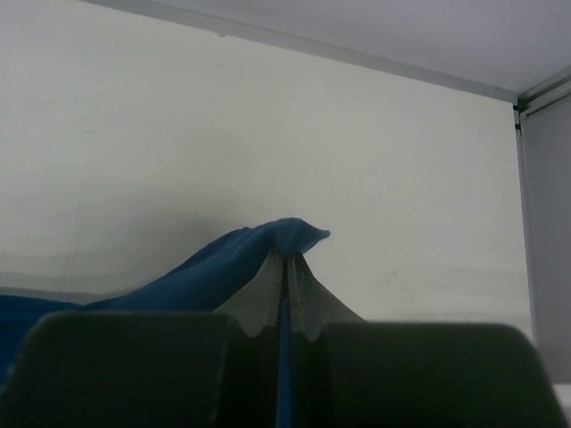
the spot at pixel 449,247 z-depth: 41.4 cm
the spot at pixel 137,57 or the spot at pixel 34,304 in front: The spot at pixel 34,304
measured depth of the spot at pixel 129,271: 31.6 cm
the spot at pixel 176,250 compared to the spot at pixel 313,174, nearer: The spot at pixel 176,250
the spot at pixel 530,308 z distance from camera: 42.9 cm
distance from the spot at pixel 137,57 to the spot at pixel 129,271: 22.1 cm
